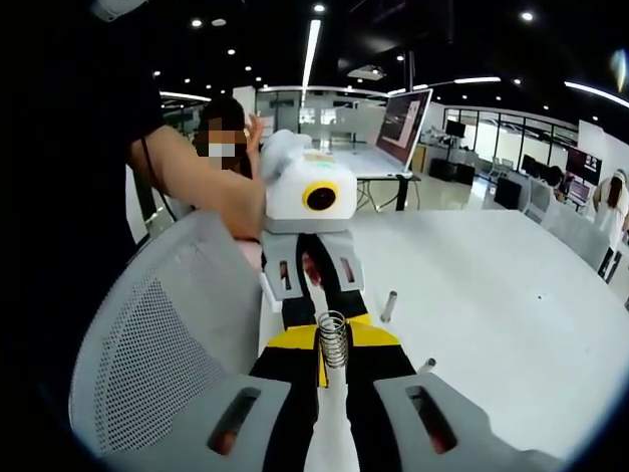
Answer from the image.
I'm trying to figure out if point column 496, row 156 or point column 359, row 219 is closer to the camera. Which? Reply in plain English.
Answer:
Of point column 496, row 156 and point column 359, row 219, the lower depth value goes to point column 359, row 219.
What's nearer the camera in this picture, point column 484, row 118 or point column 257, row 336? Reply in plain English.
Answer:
Point column 484, row 118 and point column 257, row 336 differ in depth, and the closer of them is point column 257, row 336.
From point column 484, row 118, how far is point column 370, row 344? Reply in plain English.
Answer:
Straight-line distance, point column 484, row 118 to point column 370, row 344: 661.6 cm.
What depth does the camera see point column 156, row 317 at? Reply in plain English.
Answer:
Point column 156, row 317 sits 16.2 cm from the camera.
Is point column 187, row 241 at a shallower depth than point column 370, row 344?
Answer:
Nope
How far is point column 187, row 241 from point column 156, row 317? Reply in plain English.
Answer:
The vector from point column 187, row 241 to point column 156, row 317 has a length of 11.0 cm.
